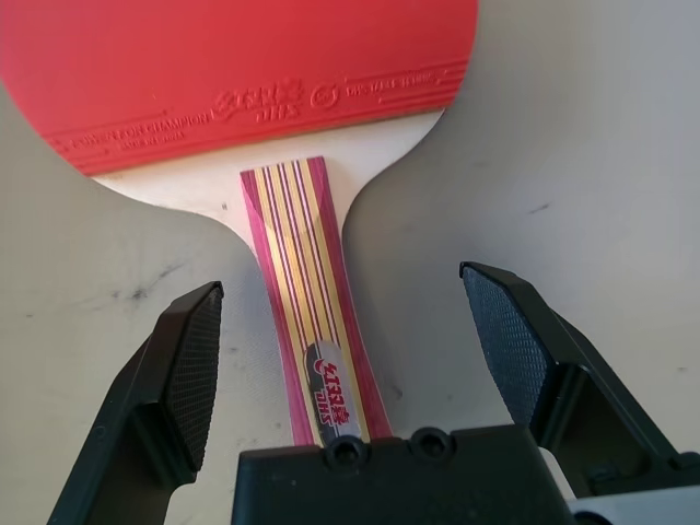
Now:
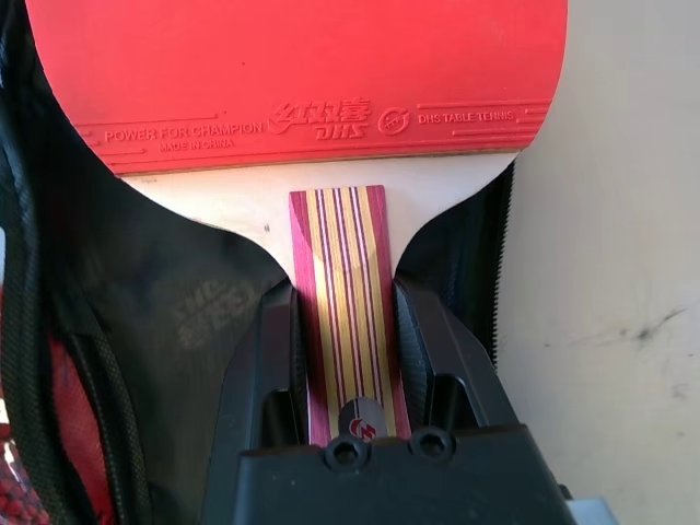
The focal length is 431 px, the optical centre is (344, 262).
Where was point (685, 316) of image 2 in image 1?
[191, 245]
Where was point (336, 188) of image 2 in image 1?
moved
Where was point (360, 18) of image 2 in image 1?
out of view
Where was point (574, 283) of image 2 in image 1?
[66, 220]
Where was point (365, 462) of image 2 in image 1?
on the gripper
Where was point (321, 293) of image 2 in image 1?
moved
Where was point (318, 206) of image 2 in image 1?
moved
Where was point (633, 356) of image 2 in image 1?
[142, 291]
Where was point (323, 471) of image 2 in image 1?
on the gripper
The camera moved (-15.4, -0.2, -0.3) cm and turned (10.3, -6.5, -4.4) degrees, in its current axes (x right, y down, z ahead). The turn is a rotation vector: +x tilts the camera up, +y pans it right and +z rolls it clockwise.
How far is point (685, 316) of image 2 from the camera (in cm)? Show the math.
Match in image 1: (191, 245)
Lens distortion: small
Corrected for the turn = (191, 245) rotated by (-10.3, 6.5, 4.4) degrees = (242, 313)
Disparity in x = 242 - 685 = -443 px
Pixels from centre = 242 - 344 = -102 px
Depth = (focal length * move right - pixels from centre * move ahead) / disparity = (431 * (-15.4) - (-102) * (-0.3)) / (-443) = (-6637.4 - 30.6) / (-443) = -6668 / (-443) = 15.1 cm
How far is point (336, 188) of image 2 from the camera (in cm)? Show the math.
Match in image 1: it moved, so can't triangulate
Estimated depth ≈ 11.2 cm
